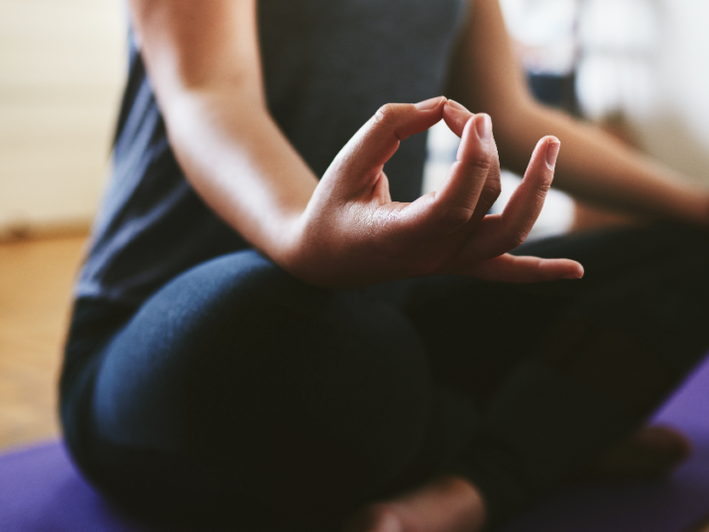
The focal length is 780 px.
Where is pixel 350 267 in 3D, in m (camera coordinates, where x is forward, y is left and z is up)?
(0.32, 0.00, 0.00)

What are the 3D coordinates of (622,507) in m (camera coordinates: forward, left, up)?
(0.67, -0.23, -0.21)

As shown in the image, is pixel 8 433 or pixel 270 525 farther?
pixel 8 433

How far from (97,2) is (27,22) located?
324mm

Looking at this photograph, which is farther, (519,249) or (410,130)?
(519,249)

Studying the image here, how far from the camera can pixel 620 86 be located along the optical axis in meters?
2.31

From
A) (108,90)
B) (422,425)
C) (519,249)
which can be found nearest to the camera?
(519,249)

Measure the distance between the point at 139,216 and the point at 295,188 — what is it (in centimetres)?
20

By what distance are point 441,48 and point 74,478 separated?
19.7 inches

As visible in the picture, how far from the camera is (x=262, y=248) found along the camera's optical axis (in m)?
0.38

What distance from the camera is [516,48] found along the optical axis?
90.1 inches

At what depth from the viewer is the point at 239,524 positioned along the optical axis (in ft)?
1.84

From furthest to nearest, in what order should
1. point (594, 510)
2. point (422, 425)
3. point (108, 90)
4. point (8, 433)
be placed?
1. point (108, 90)
2. point (8, 433)
3. point (594, 510)
4. point (422, 425)

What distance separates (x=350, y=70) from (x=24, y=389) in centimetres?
86

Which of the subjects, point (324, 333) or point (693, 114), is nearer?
point (324, 333)

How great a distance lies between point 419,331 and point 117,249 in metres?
0.24

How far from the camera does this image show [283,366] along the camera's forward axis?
405 millimetres

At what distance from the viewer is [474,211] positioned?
0.28 meters

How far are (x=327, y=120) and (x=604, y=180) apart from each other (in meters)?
0.32

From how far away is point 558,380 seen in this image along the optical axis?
0.62 meters

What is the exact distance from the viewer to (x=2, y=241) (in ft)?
9.32

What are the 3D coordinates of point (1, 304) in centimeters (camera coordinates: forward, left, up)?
(180, 80, -9)

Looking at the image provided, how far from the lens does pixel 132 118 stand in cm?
54
